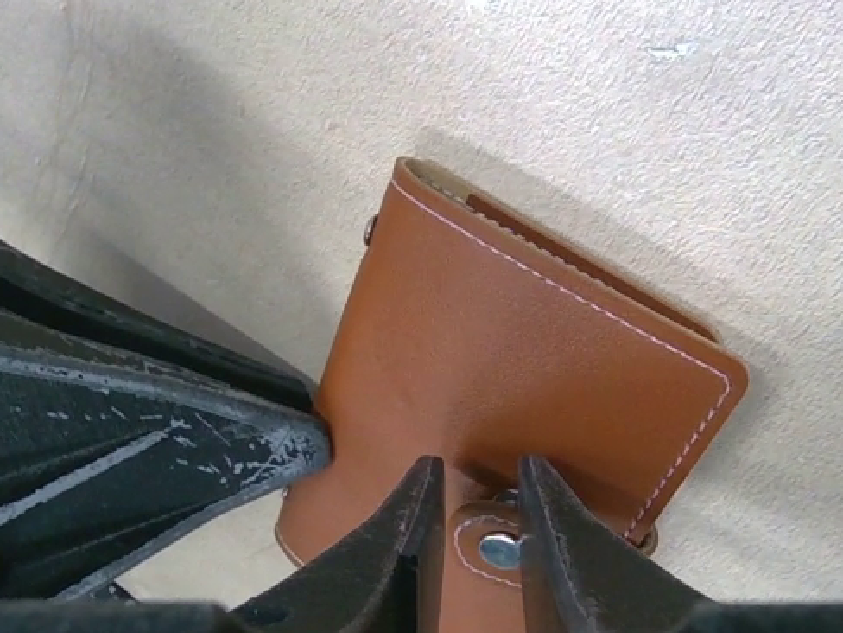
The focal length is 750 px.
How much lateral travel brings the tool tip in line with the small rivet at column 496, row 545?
The off-center distance of the small rivet at column 496, row 545 from the gripper centerline is 0.4 cm right.
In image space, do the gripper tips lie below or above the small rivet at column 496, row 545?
The gripper tips appear above the small rivet at column 496, row 545 in the camera image.
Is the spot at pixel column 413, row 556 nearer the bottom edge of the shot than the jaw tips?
Yes.
